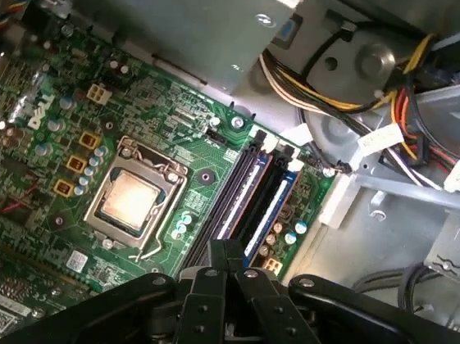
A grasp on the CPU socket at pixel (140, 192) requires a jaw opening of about 50 mm.
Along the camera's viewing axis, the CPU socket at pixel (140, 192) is 218 mm out.
